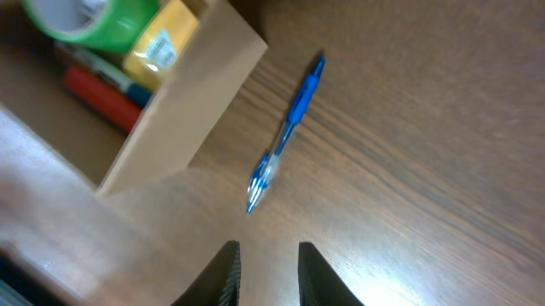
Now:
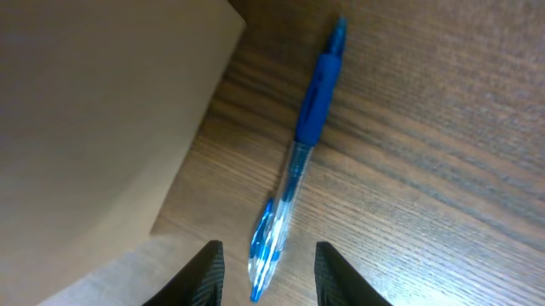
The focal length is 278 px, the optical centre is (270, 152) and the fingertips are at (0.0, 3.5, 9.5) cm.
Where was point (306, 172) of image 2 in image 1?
[290, 140]
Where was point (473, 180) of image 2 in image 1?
[380, 157]
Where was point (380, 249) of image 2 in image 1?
[325, 191]
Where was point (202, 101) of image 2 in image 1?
[235, 89]
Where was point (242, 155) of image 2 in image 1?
[253, 124]
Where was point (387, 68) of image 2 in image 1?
[344, 88]
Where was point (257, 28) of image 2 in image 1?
[274, 50]
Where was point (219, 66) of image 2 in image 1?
[247, 69]
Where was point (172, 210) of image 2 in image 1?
[204, 153]
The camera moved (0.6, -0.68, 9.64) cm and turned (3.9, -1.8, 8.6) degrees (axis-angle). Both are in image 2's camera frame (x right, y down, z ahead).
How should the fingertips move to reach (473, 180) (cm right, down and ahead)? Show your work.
In image 1: (380, 157)
Lens distortion: small
Corrected for the turn = (380, 157) rotated by (-3.9, 1.8, -8.6) degrees = (391, 159)
Disparity in x = 391 - 473 = -82 px
Pixels from centre = 391 - 270 = 121 px
Depth = (focal length × move right - pixels from centre × move ahead) / disparity = (278 × 0.6 - 121 × 9.64) / (-82) = (166.8 - 1166.44) / (-82) = -999.64 / (-82) = 12.2 cm
Right of the camera = (x - centre x) × depth / focal length = (473 - 270) × 12.2 / 278 = 8.9 cm
Down from the camera = (y - centre y) × depth / focal length = (180 - 152) × 12.2 / 278 = 1.2 cm
From the fingertips = (right, down, depth) - fingertips = (8.9, 1.2, 12.2) - (0.0, 3.5, 9.5) = (8.9, -2.3, 2.7) cm
Would the fingertips close on that exact spot? no
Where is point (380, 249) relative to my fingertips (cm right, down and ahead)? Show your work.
In image 1: (325, 191)
Lens distortion: small
Corrected for the turn = (325, 191) rotated by (-3.9, 1.8, -8.6) degrees = (342, 201)
Disparity in y = 201 - 249 = -48 px
Pixels from centre = 201 - 152 = 49 px
Depth = (focal length × move down - pixels from centre × move ahead) / disparity = (278 × (-0.68) - 49 × 9.64) / (-48) = (-189.04 - 472.36) / (-48) = -661.4 / (-48) = 13.8 cm
Right of the camera = (x - centre x) × depth / focal length = (380 - 270) × 13.8 / 278 = 5.5 cm
Down from the camera = (y - centre y) × depth / focal length = (249 - 152) × 13.8 / 278 = 4.8 cm
From the fingertips = (right, down, depth) - fingertips = (5.5, 4.8, 13.8) - (0.0, 3.5, 9.5) = (5.5, 1.3, 4.3) cm
Would the fingertips close on that exact spot? no
